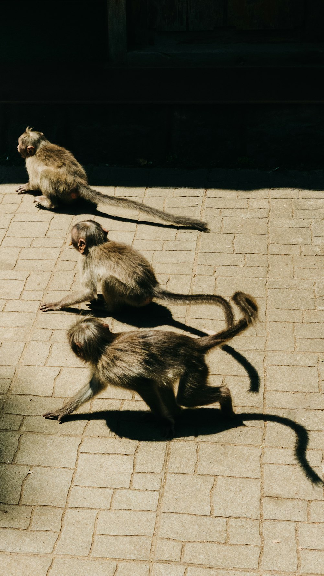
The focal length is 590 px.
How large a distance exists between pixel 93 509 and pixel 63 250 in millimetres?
3802

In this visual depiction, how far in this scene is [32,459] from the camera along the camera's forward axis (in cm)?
500

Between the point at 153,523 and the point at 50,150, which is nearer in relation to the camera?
the point at 153,523

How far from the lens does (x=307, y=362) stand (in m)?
5.82

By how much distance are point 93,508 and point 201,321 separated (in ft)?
7.97

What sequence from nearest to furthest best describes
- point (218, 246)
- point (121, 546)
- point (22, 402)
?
point (121, 546) → point (22, 402) → point (218, 246)

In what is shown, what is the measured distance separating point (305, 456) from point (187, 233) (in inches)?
147

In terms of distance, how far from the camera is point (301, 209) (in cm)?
825

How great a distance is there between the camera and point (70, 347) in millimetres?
5121

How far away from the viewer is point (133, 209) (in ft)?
25.4

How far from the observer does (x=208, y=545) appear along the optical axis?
4.34 metres

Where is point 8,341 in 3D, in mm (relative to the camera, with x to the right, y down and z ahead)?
(-1617, 567, 6226)

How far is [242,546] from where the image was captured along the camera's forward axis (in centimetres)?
432

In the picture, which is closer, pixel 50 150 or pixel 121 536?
pixel 121 536

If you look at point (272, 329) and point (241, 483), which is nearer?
point (241, 483)

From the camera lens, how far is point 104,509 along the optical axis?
4.61 meters

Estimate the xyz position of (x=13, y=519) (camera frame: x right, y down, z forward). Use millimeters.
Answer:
(-1149, 1790, 4558)

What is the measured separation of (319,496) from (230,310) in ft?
5.82

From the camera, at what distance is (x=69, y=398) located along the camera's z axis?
5.53m

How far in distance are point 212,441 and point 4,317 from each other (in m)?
2.81

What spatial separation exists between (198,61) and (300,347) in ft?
19.4

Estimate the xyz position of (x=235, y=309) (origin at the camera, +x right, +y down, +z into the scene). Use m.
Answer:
(0.81, 0.23, 6.52)

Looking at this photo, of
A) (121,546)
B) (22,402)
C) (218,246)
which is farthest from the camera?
(218,246)
